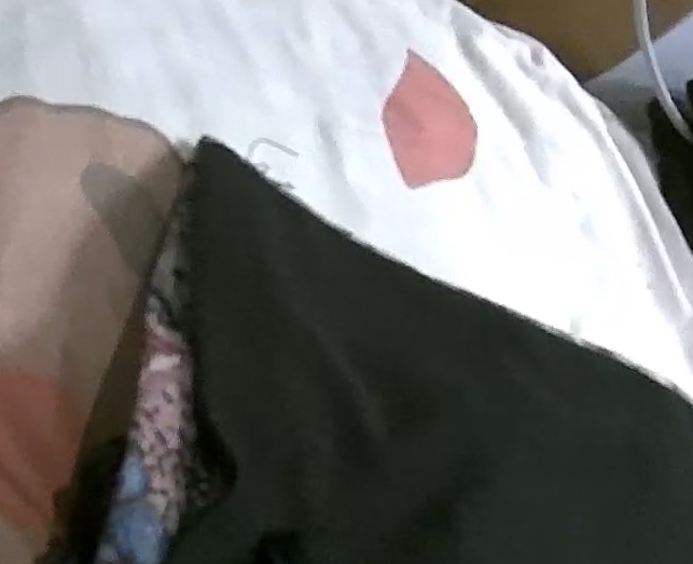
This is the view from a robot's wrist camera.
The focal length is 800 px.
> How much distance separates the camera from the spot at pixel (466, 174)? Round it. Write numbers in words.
Thirty-five centimetres
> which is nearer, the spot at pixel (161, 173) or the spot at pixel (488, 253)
The spot at pixel (161, 173)
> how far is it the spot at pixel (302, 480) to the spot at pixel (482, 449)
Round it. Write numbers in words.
Seven centimetres
